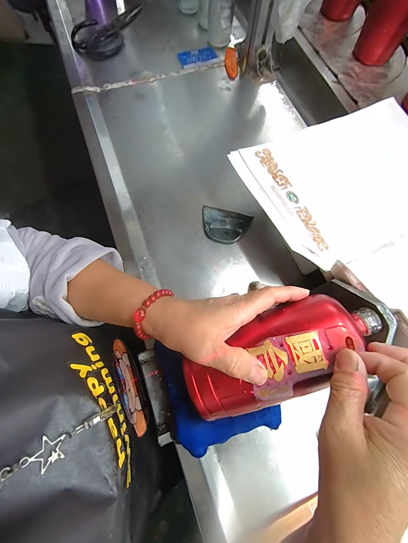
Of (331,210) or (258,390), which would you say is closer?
(258,390)

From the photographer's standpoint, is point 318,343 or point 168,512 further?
point 168,512

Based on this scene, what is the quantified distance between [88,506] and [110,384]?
93 mm

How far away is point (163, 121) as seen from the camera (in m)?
0.453

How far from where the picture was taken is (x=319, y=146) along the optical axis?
1.177 feet

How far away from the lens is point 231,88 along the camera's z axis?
0.495 m

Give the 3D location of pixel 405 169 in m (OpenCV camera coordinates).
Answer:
(0.322, -0.164, 0.368)

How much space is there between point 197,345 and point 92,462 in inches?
4.37

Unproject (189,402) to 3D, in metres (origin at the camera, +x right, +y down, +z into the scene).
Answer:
(-0.017, 0.148, 0.258)

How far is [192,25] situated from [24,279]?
722mm

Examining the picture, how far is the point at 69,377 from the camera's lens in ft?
0.618

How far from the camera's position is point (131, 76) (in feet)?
1.581

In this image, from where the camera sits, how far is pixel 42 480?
151mm

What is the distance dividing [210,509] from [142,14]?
0.940m

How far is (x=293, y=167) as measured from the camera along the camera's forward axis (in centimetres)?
34.8

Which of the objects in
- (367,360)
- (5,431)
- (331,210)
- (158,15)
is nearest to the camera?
(5,431)

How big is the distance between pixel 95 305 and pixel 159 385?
131mm

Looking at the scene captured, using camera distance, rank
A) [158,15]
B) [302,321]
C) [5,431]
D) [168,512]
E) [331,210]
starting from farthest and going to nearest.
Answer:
1. [168,512]
2. [158,15]
3. [331,210]
4. [302,321]
5. [5,431]

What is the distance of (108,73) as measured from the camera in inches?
18.83

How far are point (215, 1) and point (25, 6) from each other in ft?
3.007

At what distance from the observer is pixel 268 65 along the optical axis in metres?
0.505

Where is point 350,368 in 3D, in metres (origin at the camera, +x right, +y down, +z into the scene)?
(0.109, 0.072, 0.172)
